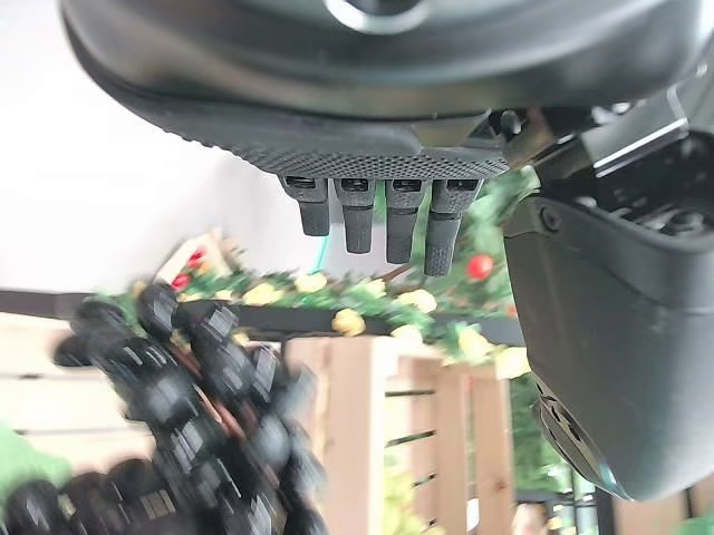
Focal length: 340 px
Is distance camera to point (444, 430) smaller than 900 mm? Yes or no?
Yes
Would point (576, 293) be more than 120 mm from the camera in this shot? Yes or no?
No
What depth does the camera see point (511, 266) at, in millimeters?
84 mm
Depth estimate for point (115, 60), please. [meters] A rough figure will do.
0.05 m
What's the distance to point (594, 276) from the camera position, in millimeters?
62 mm
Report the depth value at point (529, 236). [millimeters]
73 mm
